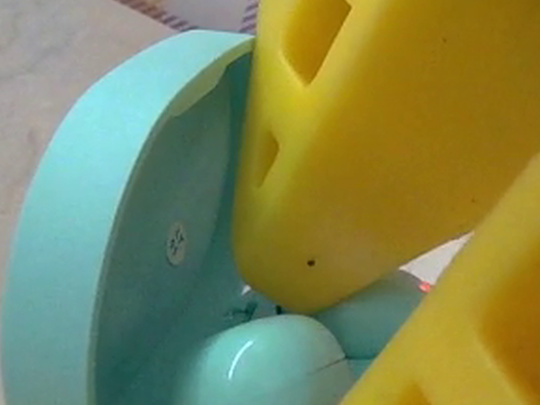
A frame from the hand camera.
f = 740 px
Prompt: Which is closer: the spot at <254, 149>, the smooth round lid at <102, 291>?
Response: the smooth round lid at <102, 291>

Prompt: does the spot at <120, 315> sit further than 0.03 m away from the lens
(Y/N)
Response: Y

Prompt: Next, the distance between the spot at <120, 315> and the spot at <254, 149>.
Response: roughly 0.026 m

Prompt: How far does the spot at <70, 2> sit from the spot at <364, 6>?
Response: roughly 0.711 m

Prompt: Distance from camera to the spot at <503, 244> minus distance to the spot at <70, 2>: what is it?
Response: roughly -0.680 m

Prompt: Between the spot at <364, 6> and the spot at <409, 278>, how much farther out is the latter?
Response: roughly 0.028 m

